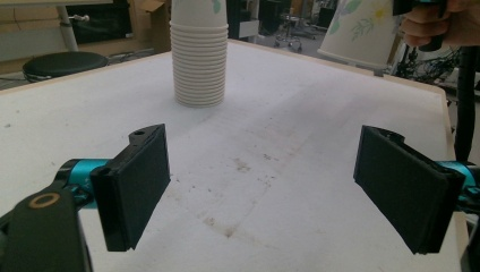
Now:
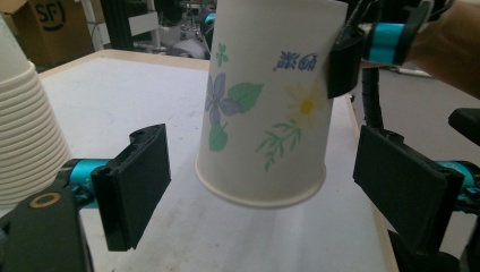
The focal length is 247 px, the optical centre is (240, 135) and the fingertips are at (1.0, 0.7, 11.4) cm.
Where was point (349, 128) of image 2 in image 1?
[438, 114]
